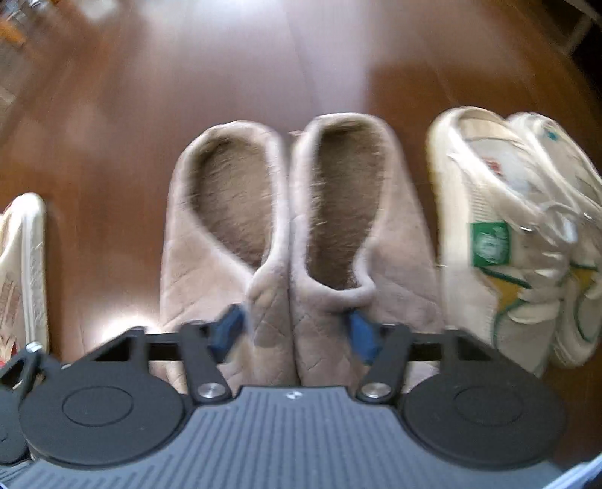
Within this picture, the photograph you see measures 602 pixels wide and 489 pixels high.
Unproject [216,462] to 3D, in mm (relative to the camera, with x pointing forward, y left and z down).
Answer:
(37, 13, 38)

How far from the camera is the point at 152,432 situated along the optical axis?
0.137ft

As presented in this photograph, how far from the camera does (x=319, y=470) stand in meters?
0.037

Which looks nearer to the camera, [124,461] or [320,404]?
[124,461]

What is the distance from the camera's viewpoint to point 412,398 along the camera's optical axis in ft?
0.170

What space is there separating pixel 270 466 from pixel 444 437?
0.033 meters

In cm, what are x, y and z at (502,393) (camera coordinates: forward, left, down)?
(4.7, -5.0, 3.5)

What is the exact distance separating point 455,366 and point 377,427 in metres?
0.030

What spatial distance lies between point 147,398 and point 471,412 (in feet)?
0.234

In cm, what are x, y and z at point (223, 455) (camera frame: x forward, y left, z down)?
(3.9, 1.2, 3.7)

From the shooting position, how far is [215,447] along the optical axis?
0.041 metres

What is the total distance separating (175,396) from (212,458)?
0.020m

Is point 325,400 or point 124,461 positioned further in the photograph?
point 325,400

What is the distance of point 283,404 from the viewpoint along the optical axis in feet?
0.174

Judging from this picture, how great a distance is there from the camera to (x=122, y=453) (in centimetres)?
3.4

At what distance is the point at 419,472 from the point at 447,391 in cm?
2.3

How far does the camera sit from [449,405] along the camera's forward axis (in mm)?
47

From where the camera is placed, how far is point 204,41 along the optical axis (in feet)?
0.975

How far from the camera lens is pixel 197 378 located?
0.062 m
